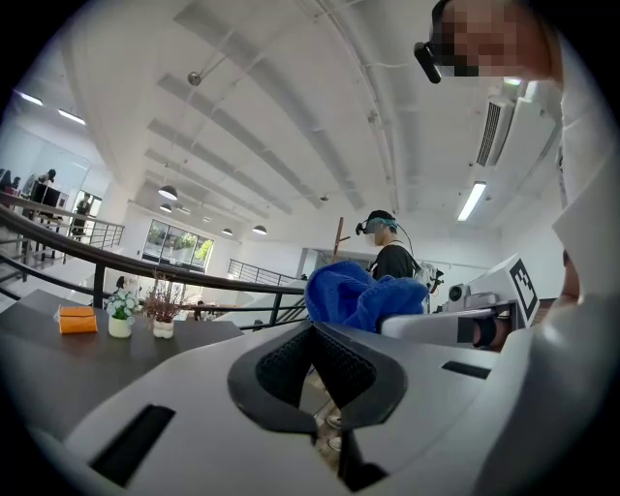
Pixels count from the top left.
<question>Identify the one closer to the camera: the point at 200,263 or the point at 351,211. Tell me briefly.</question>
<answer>The point at 351,211, it seems.</answer>
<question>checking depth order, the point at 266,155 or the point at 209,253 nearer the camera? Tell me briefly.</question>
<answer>The point at 266,155 is closest.</answer>
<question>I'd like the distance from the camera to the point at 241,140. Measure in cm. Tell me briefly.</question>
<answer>Its depth is about 258 cm.</answer>
